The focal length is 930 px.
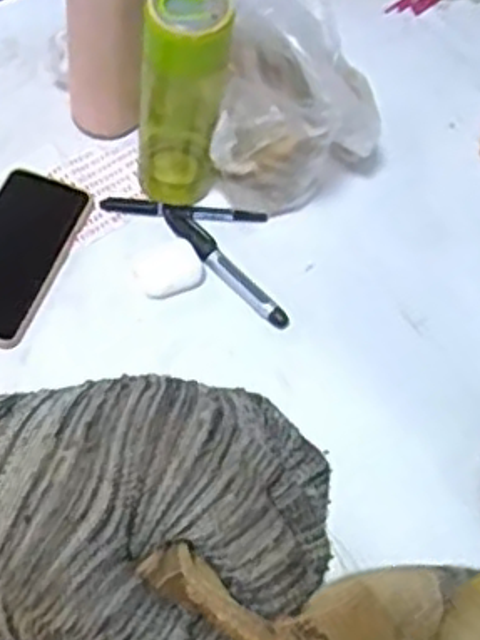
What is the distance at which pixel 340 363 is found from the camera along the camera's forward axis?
0.774 meters

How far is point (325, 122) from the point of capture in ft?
2.447

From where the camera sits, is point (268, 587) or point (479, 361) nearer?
point (268, 587)

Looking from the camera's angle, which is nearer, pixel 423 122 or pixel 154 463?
pixel 154 463

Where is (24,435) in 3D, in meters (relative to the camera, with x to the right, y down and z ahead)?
(-0.053, 0.028, 0.226)

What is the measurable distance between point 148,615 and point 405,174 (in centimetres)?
73.2

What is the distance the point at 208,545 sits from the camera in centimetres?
22.0

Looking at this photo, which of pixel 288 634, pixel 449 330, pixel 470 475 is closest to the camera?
pixel 288 634

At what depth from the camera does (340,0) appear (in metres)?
1.002

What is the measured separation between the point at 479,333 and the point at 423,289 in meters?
0.060

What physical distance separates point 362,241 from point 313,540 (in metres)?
0.618

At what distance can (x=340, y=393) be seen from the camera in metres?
0.762

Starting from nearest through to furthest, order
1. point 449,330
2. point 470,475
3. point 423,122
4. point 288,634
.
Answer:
point 288,634 < point 470,475 < point 449,330 < point 423,122

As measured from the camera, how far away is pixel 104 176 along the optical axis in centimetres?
84.3

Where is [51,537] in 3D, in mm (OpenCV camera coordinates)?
(-44, 50, 210)

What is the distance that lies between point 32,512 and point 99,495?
16 mm

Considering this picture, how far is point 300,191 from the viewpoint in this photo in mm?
831

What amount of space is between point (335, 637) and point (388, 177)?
2.355ft

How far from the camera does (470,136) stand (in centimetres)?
92.3

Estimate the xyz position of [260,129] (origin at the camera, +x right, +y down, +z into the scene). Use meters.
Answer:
(0.014, -0.140, 0.717)

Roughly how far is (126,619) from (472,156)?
30.41 inches

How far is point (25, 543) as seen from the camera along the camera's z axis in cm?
21.0

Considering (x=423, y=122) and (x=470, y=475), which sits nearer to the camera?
(x=470, y=475)
